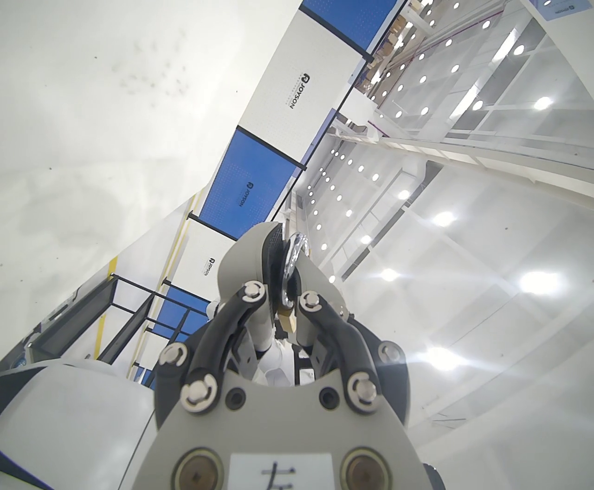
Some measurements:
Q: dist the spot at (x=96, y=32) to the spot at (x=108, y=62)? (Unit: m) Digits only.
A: 0.02
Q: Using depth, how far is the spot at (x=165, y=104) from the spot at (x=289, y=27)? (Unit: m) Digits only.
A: 3.08
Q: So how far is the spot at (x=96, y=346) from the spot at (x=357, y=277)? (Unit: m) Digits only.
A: 8.98
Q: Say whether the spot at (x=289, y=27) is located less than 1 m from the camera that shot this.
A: no
